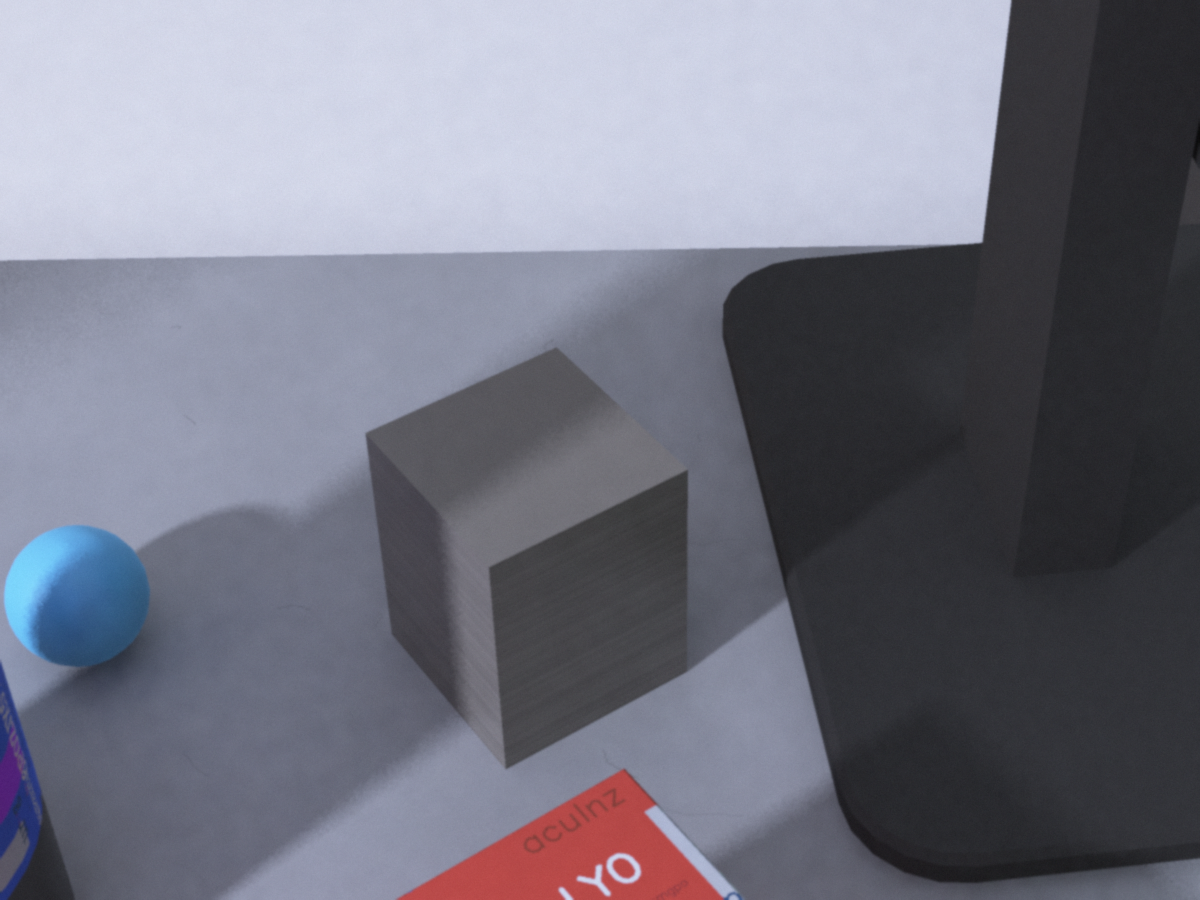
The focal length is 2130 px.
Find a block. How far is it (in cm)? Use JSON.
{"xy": [533, 552], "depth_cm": 45.7}
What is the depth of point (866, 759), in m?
0.483
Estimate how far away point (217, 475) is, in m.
0.574
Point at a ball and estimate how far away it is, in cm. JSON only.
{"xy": [77, 595], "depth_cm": 50.0}
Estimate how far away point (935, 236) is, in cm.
220.5
